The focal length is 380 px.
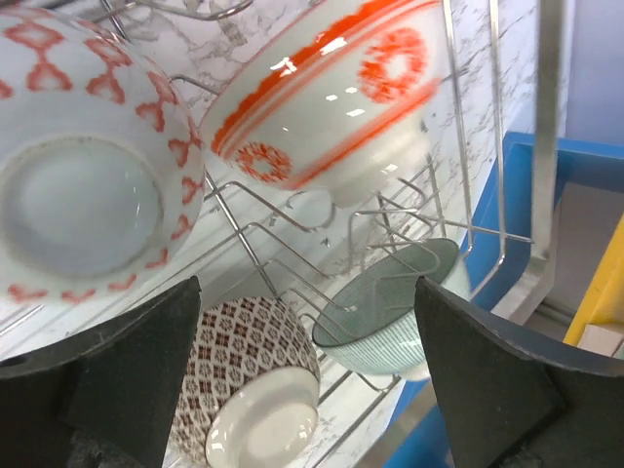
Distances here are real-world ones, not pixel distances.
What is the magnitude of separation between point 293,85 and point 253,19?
0.131 m

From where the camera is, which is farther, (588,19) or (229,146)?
(588,19)

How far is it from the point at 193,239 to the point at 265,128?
133 mm

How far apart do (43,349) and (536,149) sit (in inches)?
11.06

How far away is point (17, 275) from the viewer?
0.125m

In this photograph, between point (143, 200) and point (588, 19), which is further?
point (588, 19)

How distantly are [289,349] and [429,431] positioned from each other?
424mm

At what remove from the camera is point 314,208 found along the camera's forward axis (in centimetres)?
29.0

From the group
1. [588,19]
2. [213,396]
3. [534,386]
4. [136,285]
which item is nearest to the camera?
[534,386]

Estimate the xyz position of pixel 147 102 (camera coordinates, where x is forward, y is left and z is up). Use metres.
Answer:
(0.134, 0.058, 0.047)

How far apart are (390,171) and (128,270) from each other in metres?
0.108

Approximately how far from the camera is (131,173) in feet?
0.412

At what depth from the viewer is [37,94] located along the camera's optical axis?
0.367ft

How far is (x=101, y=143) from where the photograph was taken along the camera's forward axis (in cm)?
11.8

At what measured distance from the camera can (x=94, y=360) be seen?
0.254 ft

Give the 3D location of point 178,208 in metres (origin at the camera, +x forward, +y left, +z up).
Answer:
(0.149, 0.051, 0.011)

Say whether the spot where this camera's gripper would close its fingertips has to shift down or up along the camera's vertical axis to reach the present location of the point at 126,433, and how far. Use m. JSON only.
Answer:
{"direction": "down", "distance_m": 0.027}

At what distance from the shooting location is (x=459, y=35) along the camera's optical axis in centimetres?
32.6

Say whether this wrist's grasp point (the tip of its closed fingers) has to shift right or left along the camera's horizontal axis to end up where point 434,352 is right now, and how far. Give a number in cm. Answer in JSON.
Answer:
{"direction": "right", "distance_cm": 4.3}

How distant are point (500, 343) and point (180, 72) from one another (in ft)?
0.649

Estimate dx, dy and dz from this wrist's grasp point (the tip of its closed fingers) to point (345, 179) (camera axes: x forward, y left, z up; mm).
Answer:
(1, -16, 42)

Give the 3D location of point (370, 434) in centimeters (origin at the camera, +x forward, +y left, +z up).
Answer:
(46.7, -7.4, -24.6)

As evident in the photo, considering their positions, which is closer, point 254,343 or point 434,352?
point 434,352

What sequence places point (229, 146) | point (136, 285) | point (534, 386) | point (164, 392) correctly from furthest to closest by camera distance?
point (136, 285) → point (229, 146) → point (164, 392) → point (534, 386)

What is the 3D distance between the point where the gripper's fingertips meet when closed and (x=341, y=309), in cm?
13.2

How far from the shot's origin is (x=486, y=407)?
90 millimetres

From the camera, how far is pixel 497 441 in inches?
3.32
